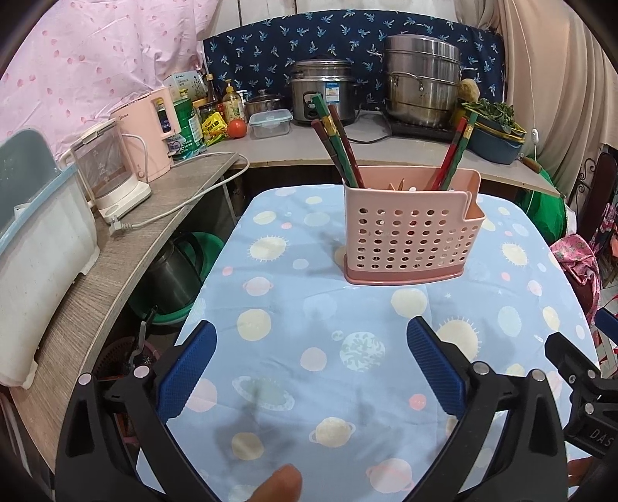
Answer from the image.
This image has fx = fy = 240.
How much farther the pink kettle near column 149, row 135 is than the blue planet-print cloth near column 348, row 348 from the camera: 22.1 cm.
Between the pink perforated utensil holder near column 411, row 232 and the rice cooker near column 323, row 89, the one lying at greater depth is the rice cooker.
Seen from the camera, the spot at column 249, row 432 lies at a depth of 18.9 cm.
Measured from the camera, the steamer pot near column 423, row 77 is 51.4 cm away.
The depth offset of the spot at column 211, row 60 relative to the spot at column 394, row 71 is 26.3 cm.
The spot at column 208, row 277 appears at a camera distance of 36.0 cm.
